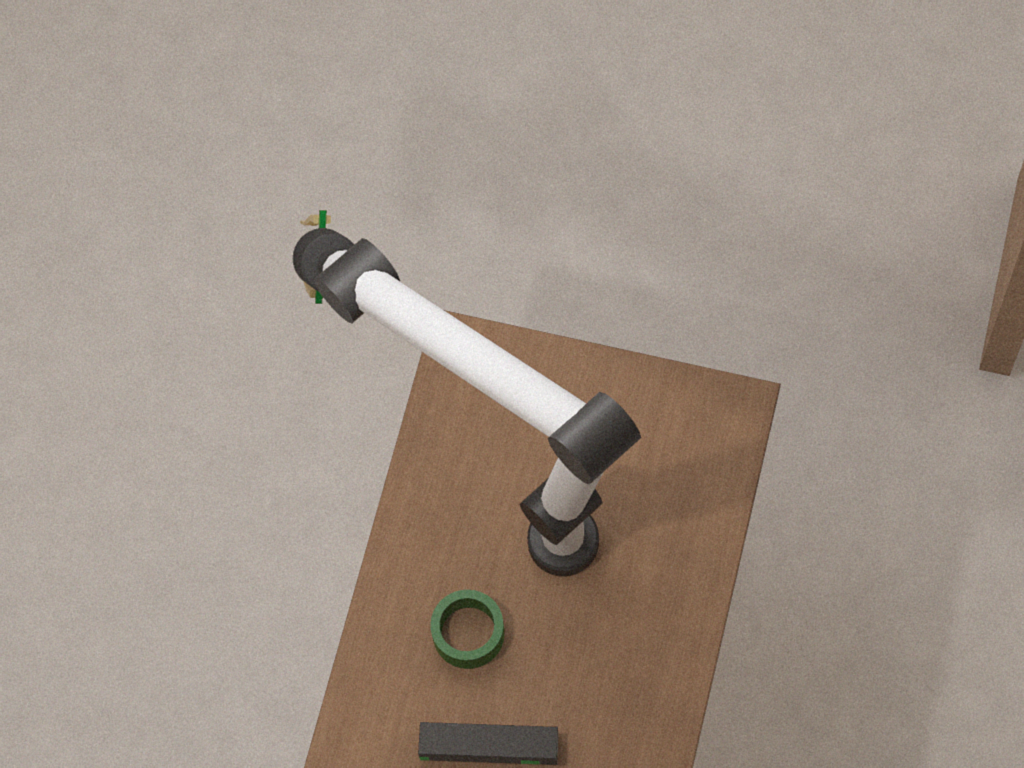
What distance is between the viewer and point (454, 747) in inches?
140.85

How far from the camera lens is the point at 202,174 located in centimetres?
476.7

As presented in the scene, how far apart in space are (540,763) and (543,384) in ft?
2.125

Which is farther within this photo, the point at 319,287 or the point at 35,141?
the point at 35,141

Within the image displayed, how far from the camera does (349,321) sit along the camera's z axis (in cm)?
343.0

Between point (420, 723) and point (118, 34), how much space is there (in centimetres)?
180.4

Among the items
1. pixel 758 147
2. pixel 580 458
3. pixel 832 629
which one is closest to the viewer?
pixel 580 458

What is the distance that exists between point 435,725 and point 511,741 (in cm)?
10.6

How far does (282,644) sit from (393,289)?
123.4cm

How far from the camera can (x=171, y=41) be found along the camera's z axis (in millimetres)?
4869

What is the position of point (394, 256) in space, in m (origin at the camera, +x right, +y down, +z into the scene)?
(-0.209, -0.227, 4.694)

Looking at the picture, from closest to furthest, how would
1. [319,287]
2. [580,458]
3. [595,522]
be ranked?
[580,458] → [319,287] → [595,522]

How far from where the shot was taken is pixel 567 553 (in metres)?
3.669

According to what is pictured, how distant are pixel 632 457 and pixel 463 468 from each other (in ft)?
0.793

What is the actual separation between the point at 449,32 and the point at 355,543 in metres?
0.998

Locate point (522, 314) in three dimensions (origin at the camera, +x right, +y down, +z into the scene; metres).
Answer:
(0.019, -0.123, 4.644)

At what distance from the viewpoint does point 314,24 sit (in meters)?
4.871

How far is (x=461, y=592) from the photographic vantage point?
364.7 centimetres

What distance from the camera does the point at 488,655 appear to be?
3.627 metres

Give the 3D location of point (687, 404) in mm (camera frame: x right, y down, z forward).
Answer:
(252, 29, 3787)

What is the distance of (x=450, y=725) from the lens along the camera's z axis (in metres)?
3.589

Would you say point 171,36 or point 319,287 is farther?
point 171,36

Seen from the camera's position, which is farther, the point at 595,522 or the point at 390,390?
the point at 390,390
